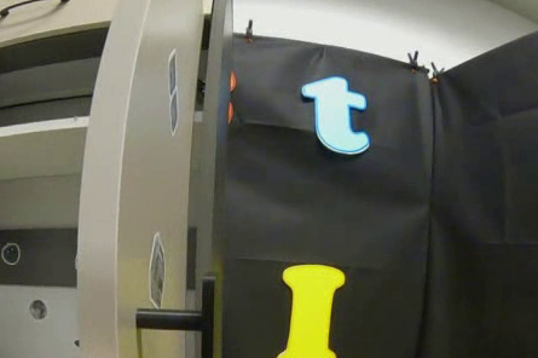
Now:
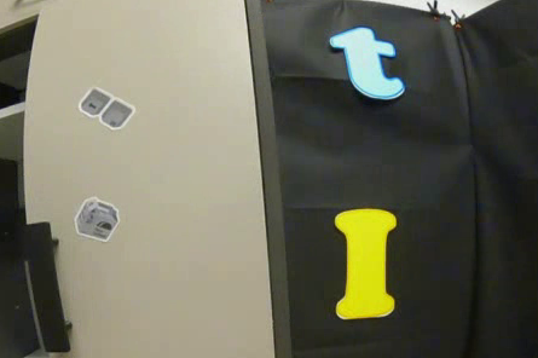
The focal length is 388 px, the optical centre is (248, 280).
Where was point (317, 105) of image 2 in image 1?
[279, 155]
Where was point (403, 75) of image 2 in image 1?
[370, 129]
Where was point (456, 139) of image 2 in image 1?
[415, 198]
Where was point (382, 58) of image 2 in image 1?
[352, 110]
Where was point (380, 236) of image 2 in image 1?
[327, 292]
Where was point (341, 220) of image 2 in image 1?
[289, 274]
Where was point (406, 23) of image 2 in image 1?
[383, 74]
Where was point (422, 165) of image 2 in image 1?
[377, 222]
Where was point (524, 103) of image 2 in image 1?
[488, 165]
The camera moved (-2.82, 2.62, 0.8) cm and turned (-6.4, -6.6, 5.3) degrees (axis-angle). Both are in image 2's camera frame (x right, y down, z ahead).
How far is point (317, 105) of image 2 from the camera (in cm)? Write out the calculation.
In image 1: (279, 155)
Lens distortion: too large to triangulate
Depth by eye: about 94.6 cm
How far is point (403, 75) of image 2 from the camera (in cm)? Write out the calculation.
In image 1: (370, 129)
Lens distortion: too large to triangulate
Depth by eye: about 95.0 cm
